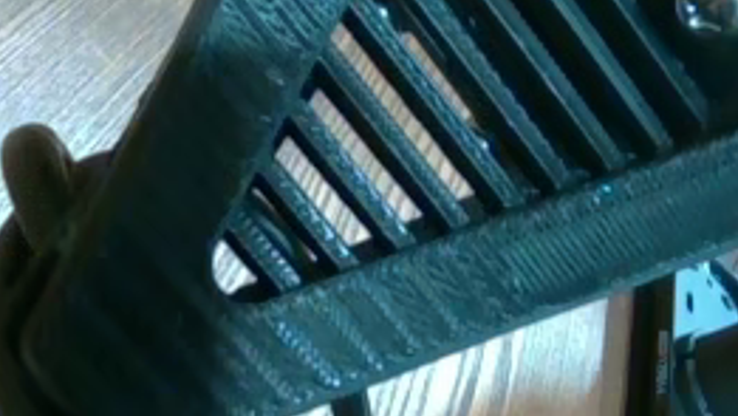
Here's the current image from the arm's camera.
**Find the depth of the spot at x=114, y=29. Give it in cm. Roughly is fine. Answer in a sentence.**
The camera is separated from the spot at x=114, y=29 by 33 centimeters.

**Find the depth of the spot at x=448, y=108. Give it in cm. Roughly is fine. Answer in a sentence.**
The camera is separated from the spot at x=448, y=108 by 8 centimeters.

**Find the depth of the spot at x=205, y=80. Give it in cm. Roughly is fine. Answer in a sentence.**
The camera is separated from the spot at x=205, y=80 by 8 centimeters.

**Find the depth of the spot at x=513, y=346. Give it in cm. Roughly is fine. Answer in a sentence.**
The camera is separated from the spot at x=513, y=346 by 42 centimeters.

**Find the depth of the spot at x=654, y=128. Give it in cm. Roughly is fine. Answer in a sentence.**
The camera is separated from the spot at x=654, y=128 by 8 centimeters.

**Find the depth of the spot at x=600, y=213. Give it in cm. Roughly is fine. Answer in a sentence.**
The camera is separated from the spot at x=600, y=213 by 8 centimeters.

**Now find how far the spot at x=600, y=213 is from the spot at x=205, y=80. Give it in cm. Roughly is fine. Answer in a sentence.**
Between the spot at x=205, y=80 and the spot at x=600, y=213, the distance is 4 centimeters.

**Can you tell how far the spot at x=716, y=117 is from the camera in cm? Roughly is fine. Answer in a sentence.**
The range from the camera to the spot at x=716, y=117 is 8 centimeters.

